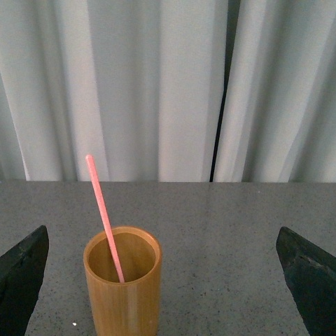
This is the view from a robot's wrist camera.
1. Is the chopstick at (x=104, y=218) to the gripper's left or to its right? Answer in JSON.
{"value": "left"}
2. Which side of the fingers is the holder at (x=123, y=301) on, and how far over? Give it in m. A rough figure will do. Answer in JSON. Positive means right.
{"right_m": -0.02}
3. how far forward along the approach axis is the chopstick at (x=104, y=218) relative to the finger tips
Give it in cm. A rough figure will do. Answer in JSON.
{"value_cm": 17}
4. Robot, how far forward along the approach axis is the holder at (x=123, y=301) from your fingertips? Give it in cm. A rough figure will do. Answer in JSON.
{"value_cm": 9}
